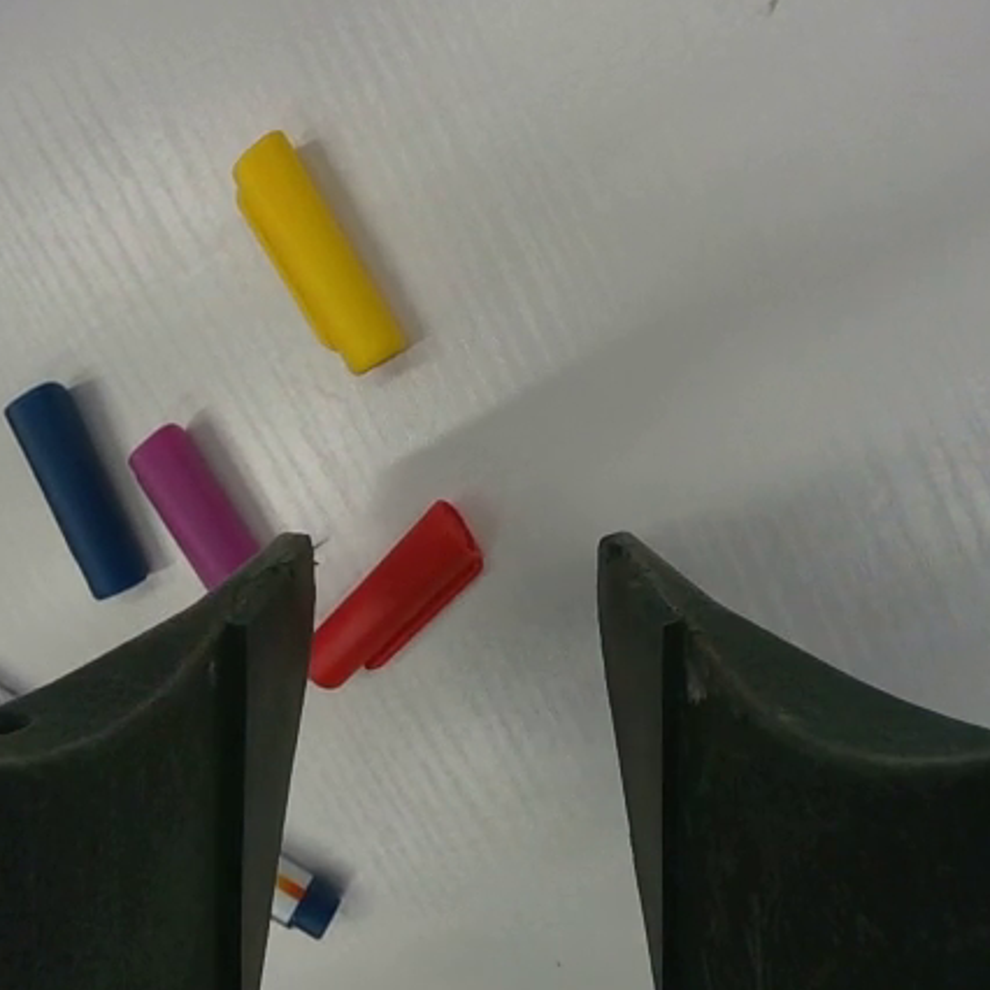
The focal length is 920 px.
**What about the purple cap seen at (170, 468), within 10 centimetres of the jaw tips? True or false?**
True.

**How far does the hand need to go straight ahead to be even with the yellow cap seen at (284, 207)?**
4.6 centimetres.

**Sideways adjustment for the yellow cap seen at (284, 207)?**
Left by 2.8 centimetres.

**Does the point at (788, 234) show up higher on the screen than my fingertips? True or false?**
True.

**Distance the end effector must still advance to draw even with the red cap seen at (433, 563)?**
0.5 centimetres.

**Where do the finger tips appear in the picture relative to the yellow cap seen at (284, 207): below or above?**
Below.

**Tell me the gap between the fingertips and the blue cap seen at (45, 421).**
8.2 centimetres.

